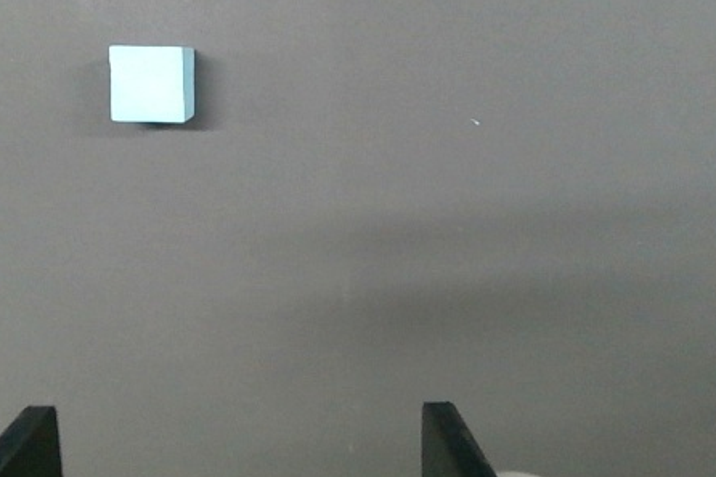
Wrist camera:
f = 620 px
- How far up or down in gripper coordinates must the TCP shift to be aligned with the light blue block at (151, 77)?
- 13.6 cm up
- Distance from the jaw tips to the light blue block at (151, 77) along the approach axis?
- 33.6 cm
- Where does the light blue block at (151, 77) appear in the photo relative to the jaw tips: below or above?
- Above
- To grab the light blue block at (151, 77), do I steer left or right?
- Left
